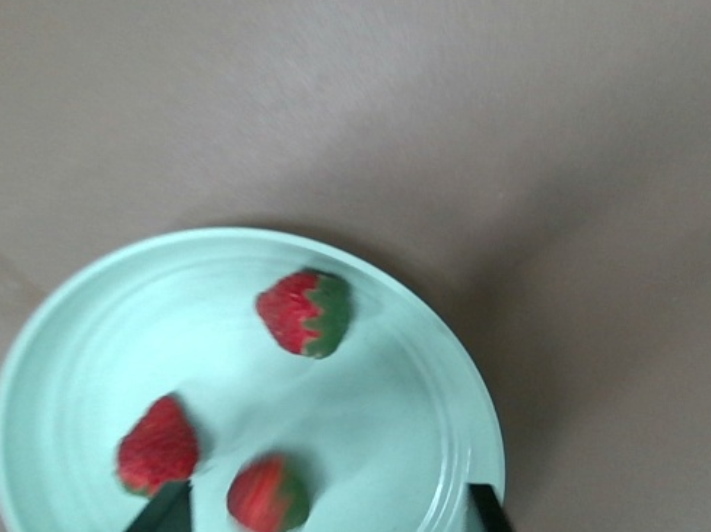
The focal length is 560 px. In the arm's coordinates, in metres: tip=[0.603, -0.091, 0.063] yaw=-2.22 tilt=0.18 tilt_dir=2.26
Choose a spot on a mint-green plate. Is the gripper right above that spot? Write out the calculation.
Mint-green plate: pixel (393, 422)
Going straight down, the gripper lands at: (345, 402)
Error right in the picture ≈ 0.020 m
Error up in the picture ≈ -0.008 m
Picture right, in the arm's axes = (cos(yaw), sin(yaw)) = (cos(-2.22), sin(-2.22)) = (-0.605, -0.797)
Picture up, in the arm's axes = (-sin(yaw), cos(yaw)) = (0.797, -0.605)
Move = error right × picture right + error up × picture up = 0.020 × (-0.605, -0.797) + (-0.008) × (0.797, -0.605) = (-0.018, -0.011) m
New position = tip + move = (0.603, -0.091) + (-0.018, -0.011) = (0.585, -0.102) m
Distance to move = √((-0.018)² + (-0.011)²) = 0.021 m
Lined up (within 0.02 m)? 0.021 ≥ 0.02, so no
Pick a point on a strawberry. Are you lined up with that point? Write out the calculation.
Strawberry: pixel (158, 451)
Going straight down, the gripper lands at: (345, 402)
Error right in the picture ≈ -0.070 m
Error up in the picture ≈ -0.012 m
Picture right, in the arm's axes = (cos(yaw), sin(yaw)) = (cos(-2.22), sin(-2.22)) = (-0.605, -0.797)
Picture up, in the arm's axes = (-sin(yaw), cos(yaw)) = (0.797, -0.605)
Move = error right × picture right + error up × picture up = -0.070 × (-0.605, -0.797) + (-0.012) × (0.797, -0.605) = (0.033, 0.063) m
New position = tip + move = (0.603, -0.091) + (0.033, 0.063) = (0.636, -0.028) m
Distance to move = √(0.033² + 0.063²) = 0.071 m
Lined up (within 0.02 m)? 0.071 ≥ 0.02, so no
